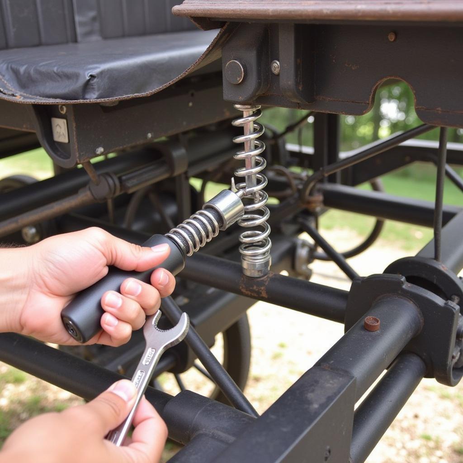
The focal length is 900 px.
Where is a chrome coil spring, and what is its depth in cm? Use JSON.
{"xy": [252, 193], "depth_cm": 84.7}
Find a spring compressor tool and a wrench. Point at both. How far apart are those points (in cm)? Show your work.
Spring compressor tool: pixel (198, 230), depth ~ 76.9 cm
Wrench: pixel (149, 364), depth ~ 72.0 cm
Gap across the image ~ 11.3 cm
Depth gap = 76.9 - 72.0 = 4.9 cm
Total distance = sqrt(gap across the image**2 + depth gap**2) = sqrt(11.3**2 + 4.9**2) = 12.3 cm
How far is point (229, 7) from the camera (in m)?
0.691
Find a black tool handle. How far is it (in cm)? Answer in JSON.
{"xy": [91, 296], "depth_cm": 71.8}
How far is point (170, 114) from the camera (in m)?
0.970
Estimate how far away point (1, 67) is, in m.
0.902
